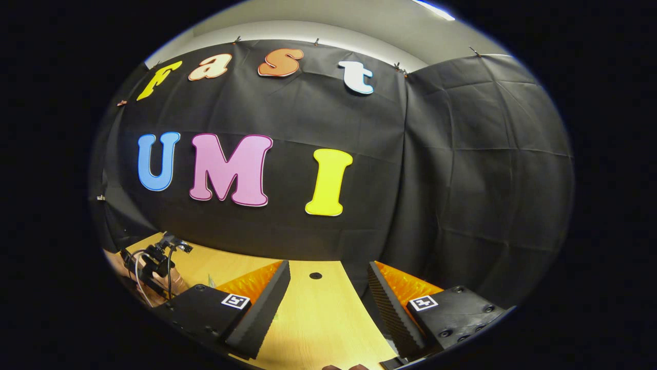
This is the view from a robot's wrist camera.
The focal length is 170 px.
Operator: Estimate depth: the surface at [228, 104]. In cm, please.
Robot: 49.8 cm
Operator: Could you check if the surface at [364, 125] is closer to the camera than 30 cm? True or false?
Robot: False
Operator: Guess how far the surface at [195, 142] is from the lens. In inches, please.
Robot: 18.9 in
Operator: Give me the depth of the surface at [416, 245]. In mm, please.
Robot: 655 mm
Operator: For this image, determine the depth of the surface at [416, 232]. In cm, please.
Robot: 66.8 cm
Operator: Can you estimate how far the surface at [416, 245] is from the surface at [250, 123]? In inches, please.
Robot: 36.9 in
